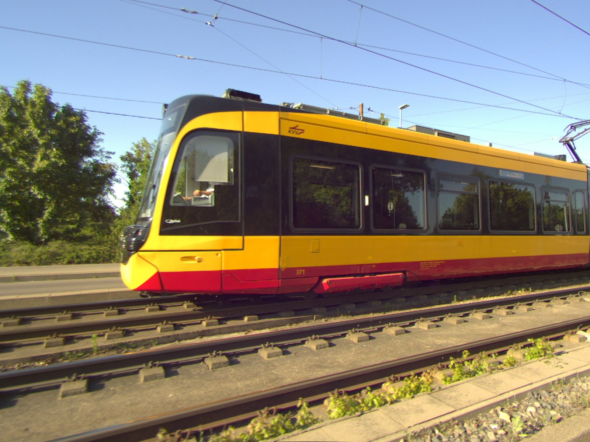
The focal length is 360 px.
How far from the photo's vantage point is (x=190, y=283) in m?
5.62

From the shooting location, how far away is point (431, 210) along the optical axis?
334 inches

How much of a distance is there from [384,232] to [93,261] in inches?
444

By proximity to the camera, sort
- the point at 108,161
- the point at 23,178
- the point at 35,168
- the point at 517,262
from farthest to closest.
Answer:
the point at 108,161
the point at 23,178
the point at 35,168
the point at 517,262

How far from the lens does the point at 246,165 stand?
596 cm

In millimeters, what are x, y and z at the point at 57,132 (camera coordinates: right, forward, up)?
(-9189, 14506, 3285)

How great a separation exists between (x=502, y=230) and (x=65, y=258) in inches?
562

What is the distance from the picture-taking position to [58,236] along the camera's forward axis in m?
14.9

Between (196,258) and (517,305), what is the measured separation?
5996 mm

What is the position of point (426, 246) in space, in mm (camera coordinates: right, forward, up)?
(2790, 7555, -522)

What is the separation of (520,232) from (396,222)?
12.8 ft

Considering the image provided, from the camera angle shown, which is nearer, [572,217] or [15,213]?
[572,217]

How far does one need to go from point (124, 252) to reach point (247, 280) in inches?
408

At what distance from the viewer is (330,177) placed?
367 inches

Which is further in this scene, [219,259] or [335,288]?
[335,288]

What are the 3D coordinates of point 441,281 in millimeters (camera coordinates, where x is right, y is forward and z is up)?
(3981, 9691, -1593)

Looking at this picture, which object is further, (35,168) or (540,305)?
(35,168)

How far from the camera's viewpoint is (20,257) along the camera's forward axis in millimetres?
12941

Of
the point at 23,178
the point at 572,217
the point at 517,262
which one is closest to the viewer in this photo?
the point at 517,262

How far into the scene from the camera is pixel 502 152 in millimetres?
8930

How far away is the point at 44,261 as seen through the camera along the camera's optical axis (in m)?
13.2

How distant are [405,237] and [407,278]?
791 millimetres

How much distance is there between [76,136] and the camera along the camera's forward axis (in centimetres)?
1423
